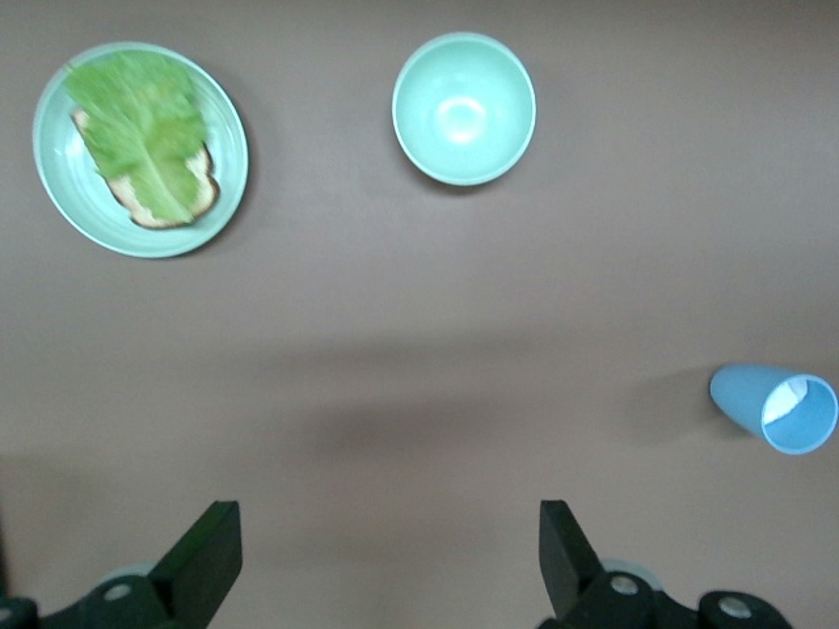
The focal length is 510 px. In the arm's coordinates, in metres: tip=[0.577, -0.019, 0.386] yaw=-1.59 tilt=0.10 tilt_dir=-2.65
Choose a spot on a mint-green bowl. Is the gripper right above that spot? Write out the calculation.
Mint-green bowl: at (464, 98)
Where the gripper would land: (395, 314)
Offset right in the image ≈ 0.076 m
Offset up in the image ≈ 0.217 m
Image right, in the arm's axes = (cos(yaw), sin(yaw)) = (cos(-1.59), sin(-1.59)) = (-0.019, -1.000)
Image up, in the arm's axes = (-sin(yaw), cos(yaw)) = (1.000, -0.019)
Move = offset right × image right + offset up × image up = 0.076 × (-0.019, -1.000) + 0.217 × (1.000, -0.019) = (0.216, -0.080) m
Target = tip + move = (0.577, -0.019) + (0.216, -0.080) = (0.793, -0.099) m
Distance to move = √(0.216² + (-0.080)²) = 0.230 m
Lined up (within 0.02 m)? 0.230 ≥ 0.02, so no
